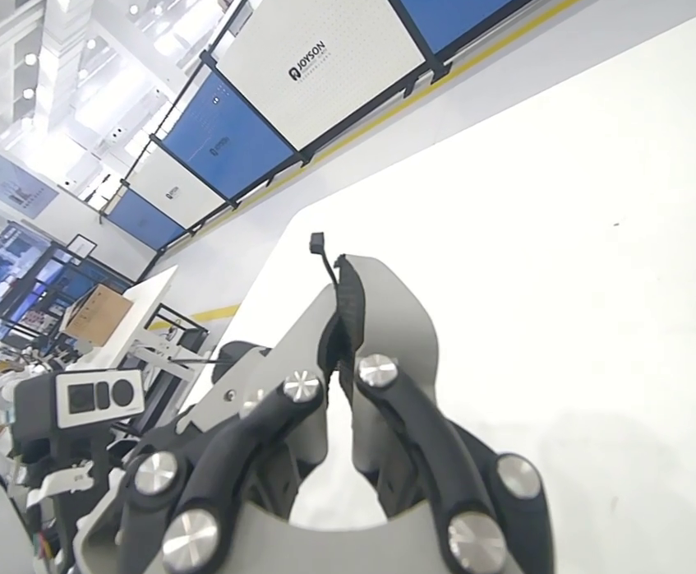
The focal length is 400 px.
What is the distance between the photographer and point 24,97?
15.351ft

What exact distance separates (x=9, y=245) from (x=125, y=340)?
3844 millimetres

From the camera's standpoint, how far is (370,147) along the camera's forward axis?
2.220 m

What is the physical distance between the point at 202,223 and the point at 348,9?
2.525 metres

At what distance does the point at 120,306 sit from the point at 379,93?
6.361ft

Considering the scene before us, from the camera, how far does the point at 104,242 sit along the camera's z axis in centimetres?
442.4

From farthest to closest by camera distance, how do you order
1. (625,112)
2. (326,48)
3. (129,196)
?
1. (129,196)
2. (326,48)
3. (625,112)

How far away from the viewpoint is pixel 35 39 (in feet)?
14.927

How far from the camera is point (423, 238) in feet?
1.317

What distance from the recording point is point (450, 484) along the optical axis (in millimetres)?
66

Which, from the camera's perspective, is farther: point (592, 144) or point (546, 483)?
point (592, 144)

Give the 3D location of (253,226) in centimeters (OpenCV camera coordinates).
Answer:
(-70.1, -46.6, 284.6)

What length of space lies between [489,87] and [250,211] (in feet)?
6.636

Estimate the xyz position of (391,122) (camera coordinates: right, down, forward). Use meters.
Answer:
(0.274, -0.975, 2.207)

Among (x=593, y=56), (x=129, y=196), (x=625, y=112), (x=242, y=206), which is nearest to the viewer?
(x=625, y=112)

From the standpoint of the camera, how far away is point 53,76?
462.8cm

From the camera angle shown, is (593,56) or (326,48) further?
(326,48)

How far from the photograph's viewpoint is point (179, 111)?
9.538 feet

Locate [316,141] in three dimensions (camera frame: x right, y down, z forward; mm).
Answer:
(-213, -1088, 2781)

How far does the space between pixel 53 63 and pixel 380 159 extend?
16.602 ft

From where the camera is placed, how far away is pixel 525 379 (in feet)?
0.788

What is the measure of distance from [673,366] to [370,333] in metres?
0.189

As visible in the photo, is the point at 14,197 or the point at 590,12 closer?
the point at 590,12
